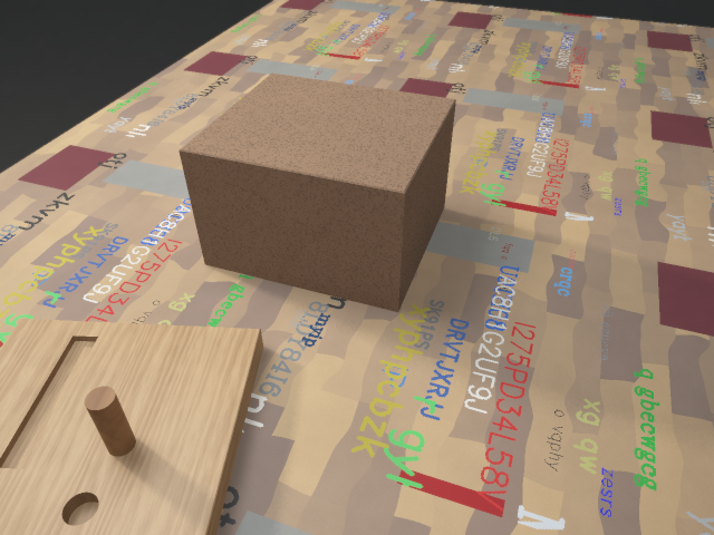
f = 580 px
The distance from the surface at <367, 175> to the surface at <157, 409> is 16.0 cm.
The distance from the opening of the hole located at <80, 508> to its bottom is 0.8 cm.
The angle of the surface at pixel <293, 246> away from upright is 0 deg.
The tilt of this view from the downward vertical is 50 deg.
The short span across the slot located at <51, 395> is 1.4 cm.
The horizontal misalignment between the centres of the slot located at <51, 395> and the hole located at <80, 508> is 6.9 cm.
